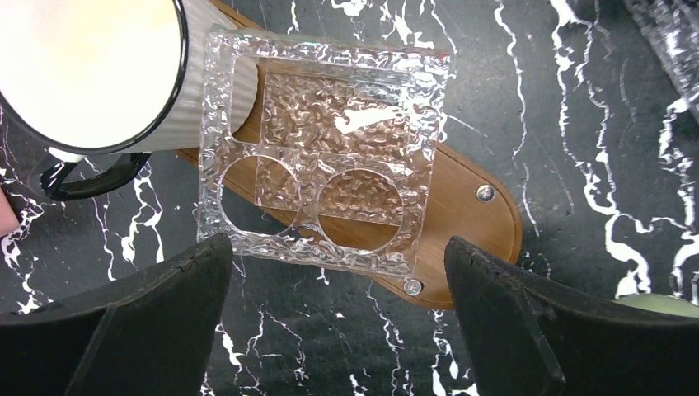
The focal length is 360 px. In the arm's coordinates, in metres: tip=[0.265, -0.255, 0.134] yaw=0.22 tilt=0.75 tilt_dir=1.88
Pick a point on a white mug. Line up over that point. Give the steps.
White mug: pixel (103, 61)
Spot straight below the gripper: (339, 238)
Error right in the image: about -0.093 m
Error up in the image: about 0.074 m
Image right, in the arm's axes = (cos(yaw), sin(yaw)) = (cos(0.22), sin(0.22)) = (0.976, 0.218)
Image up, in the arm's axes = (-sin(yaw), cos(yaw)) = (-0.218, 0.976)
Move = error right * image right + error up * image up = -0.093 * (0.976, 0.218) + 0.074 * (-0.218, 0.976) = (-0.107, 0.052) m
Goal = tip + move = (0.265, -0.255) + (-0.107, 0.052) = (0.158, -0.203) m
Length of the move = sqrt((-0.107)^2 + 0.052^2) = 0.119 m
Already lined up (within 0.02 m)? 0.119 >= 0.02, so no
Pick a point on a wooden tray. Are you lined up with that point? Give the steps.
Wooden tray: pixel (486, 223)
Spot straight below the gripper: (339, 238)
Error right in the image: about 0.088 m
Error up in the image: about -0.006 m (measured parallel to the ground, though from here the point appears above the landing spot)
Image right, in the arm's axes = (cos(yaw), sin(yaw)) = (cos(0.22), sin(0.22)) = (0.976, 0.218)
Image up, in the arm's axes = (-sin(yaw), cos(yaw)) = (-0.218, 0.976)
Move = error right * image right + error up * image up = 0.088 * (0.976, 0.218) + (-0.006) * (-0.218, 0.976) = (0.087, 0.013) m
Goal = tip + move = (0.265, -0.255) + (0.087, 0.013) = (0.352, -0.242) m
Length of the move = sqrt(0.087^2 + 0.013^2) = 0.088 m
Lined up (within 0.02 m)? 0.088 >= 0.02, so no
